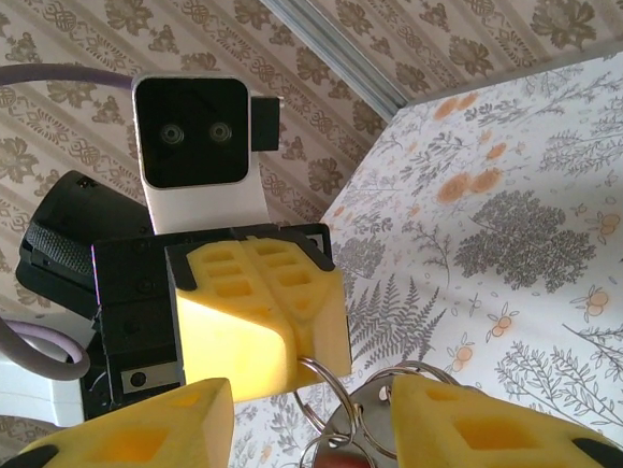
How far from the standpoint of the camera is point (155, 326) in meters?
0.163

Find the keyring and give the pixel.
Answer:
[309,381]

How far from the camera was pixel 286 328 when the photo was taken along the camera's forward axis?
10.0cm

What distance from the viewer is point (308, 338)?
0.332ft

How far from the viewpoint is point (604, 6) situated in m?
0.396

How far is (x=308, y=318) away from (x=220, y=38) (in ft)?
2.250

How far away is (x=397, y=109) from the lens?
0.771m

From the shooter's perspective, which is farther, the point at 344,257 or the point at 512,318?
the point at 344,257

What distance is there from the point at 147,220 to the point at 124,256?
0.085 meters

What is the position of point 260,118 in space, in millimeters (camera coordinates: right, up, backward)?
(-21, 46, -169)

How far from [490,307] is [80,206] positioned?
0.931ft

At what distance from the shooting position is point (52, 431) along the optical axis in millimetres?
678

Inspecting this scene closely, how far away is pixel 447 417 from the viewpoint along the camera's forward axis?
0.070 meters

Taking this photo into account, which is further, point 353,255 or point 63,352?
point 353,255

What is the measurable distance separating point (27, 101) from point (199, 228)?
601 millimetres

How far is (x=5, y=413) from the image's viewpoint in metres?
0.252

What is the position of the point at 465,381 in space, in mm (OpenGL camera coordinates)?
(108, -103, -294)

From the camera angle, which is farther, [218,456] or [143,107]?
[143,107]
